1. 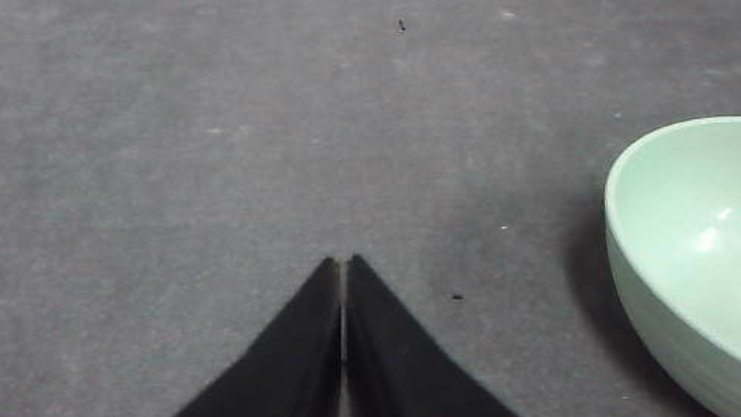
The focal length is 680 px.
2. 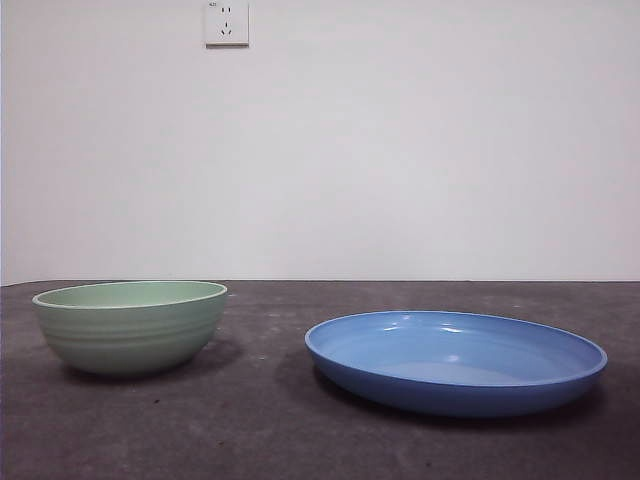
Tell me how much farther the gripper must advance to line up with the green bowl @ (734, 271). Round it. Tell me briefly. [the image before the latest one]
Approximately 5 in.
